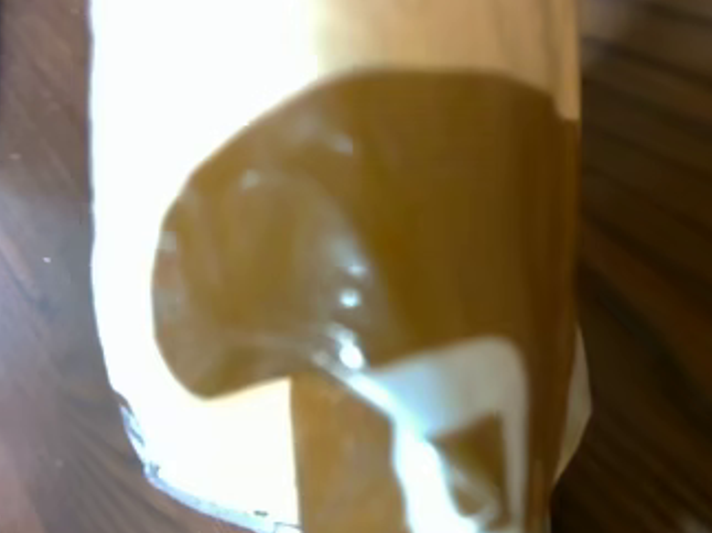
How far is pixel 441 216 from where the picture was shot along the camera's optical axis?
68 millimetres

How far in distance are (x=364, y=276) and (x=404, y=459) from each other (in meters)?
0.018

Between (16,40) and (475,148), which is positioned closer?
(475,148)

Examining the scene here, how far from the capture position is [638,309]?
4.09 inches

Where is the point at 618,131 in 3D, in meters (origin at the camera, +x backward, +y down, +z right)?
(-0.104, -0.021, 0.040)

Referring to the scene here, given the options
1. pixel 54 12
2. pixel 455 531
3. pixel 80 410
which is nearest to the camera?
pixel 455 531

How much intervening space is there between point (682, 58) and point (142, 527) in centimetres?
24.6

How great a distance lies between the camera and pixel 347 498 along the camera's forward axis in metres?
0.071

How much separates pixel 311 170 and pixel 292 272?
0.010 m

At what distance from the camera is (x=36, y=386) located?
350 millimetres

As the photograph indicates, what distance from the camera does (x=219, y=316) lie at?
78 millimetres

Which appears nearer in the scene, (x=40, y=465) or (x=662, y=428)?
(x=662, y=428)

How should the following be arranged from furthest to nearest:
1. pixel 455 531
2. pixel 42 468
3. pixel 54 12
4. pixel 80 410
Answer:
pixel 42 468, pixel 80 410, pixel 54 12, pixel 455 531

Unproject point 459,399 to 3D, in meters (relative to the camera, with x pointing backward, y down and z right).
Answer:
(-0.067, 0.013, 0.010)

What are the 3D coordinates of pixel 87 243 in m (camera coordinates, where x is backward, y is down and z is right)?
(-0.280, -0.008, -0.095)

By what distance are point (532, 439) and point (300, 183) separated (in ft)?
0.110

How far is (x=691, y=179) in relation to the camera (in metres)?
0.096

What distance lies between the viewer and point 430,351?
0.221 feet

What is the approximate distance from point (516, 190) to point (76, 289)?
255mm

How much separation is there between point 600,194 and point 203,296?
0.205 ft

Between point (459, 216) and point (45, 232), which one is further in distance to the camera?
point (45, 232)

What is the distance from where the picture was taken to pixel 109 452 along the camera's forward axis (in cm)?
28.7

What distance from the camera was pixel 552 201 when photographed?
73mm
